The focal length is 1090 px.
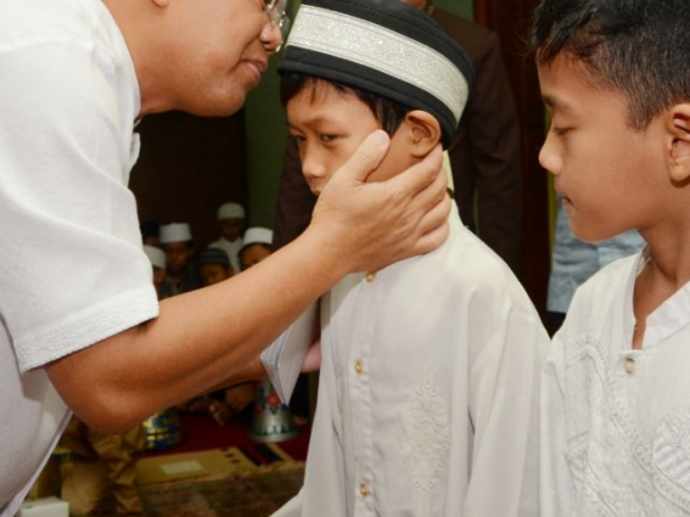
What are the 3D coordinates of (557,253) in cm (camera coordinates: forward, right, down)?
(271, 52, -1)

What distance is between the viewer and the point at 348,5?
167 cm

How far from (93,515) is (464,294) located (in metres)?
2.80

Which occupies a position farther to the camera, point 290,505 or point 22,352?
point 290,505

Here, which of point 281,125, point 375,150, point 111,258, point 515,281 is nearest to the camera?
point 111,258

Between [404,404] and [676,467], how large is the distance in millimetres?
538

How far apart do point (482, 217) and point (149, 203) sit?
658 cm

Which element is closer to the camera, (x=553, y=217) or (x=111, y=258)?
(x=111, y=258)

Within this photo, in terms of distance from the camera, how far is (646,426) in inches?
47.4

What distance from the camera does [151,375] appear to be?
43.4 inches

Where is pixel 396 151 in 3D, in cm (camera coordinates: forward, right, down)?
(169, 8, -17)

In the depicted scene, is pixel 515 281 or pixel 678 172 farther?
pixel 515 281

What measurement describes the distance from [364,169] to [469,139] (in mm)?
2091

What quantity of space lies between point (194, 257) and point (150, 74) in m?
6.75

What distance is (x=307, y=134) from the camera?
67.7 inches

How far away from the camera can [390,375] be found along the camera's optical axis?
65.5 inches

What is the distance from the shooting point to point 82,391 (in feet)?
3.56

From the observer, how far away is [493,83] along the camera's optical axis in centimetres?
339

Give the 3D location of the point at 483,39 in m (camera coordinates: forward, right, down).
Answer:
(3.51, 0.44, -0.70)

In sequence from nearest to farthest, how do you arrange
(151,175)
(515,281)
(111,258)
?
(111,258) < (515,281) < (151,175)

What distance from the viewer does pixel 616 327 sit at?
129 centimetres

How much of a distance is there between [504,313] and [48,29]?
0.78 meters

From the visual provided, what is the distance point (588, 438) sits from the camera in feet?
4.23
